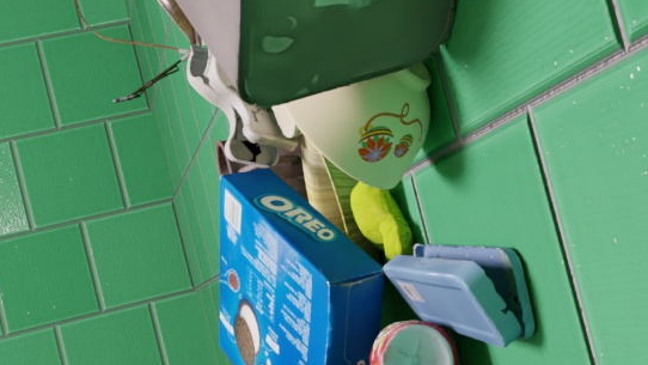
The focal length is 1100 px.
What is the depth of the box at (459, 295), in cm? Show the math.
Opposite edges: (386, 276), (527, 282)
Actual size ≈ 10.3 cm
Size in pixels = sqrt((527 - 386)^2 + (282 - 276)^2) = 141 px
Depth = focal length * actual size / size in pixels = 1100 * 10.3 / 141 = 80.4 cm
